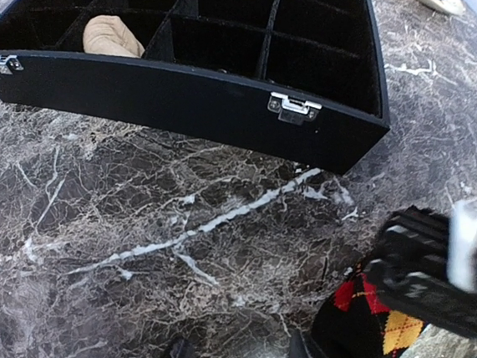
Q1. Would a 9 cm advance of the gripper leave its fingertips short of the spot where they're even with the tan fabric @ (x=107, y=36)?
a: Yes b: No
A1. a: Yes

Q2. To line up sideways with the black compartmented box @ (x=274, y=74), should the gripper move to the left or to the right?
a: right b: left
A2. a: right

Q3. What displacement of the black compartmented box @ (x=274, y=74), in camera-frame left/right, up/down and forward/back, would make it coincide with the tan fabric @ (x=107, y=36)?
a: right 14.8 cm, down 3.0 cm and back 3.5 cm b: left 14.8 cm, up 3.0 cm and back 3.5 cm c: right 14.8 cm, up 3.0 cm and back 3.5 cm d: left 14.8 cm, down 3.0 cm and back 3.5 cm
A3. b: left 14.8 cm, up 3.0 cm and back 3.5 cm

